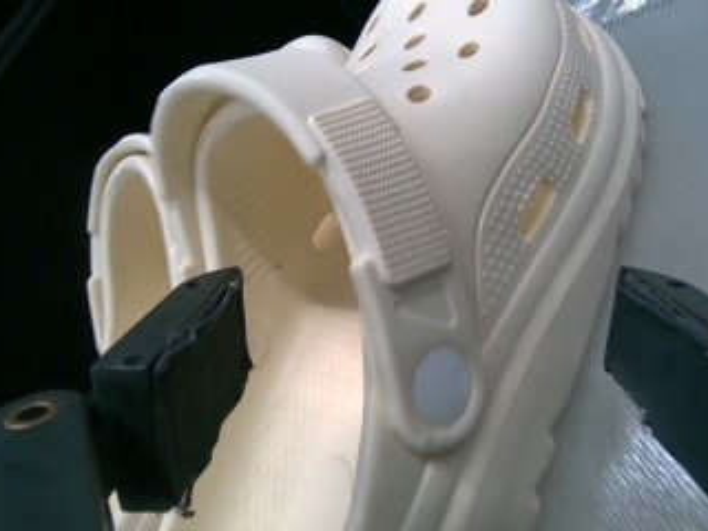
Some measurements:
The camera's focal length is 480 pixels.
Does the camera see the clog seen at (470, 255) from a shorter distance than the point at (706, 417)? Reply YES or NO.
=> NO
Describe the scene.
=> A pair of cream clogs is seen up close between two dark gripper fingers. The nearer clog has a heel strap folded forward, a round pale rivet and ventilation holes. A grey textured surface is on the right, and the upper left background is dark.
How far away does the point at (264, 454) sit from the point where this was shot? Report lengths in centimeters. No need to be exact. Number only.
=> 16
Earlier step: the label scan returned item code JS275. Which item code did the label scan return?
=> The label scan returned item code JS275.
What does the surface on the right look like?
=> A light grey, textured surface
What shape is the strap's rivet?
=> The rivet is round.
